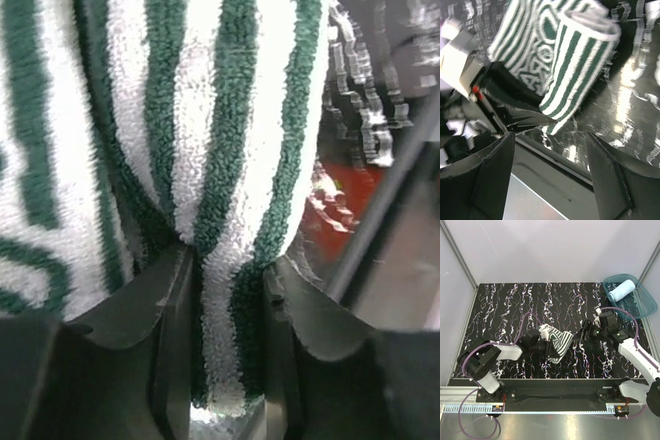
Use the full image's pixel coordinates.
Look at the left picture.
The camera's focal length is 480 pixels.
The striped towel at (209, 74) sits 6.1 centimetres from the gripper's fingertips.
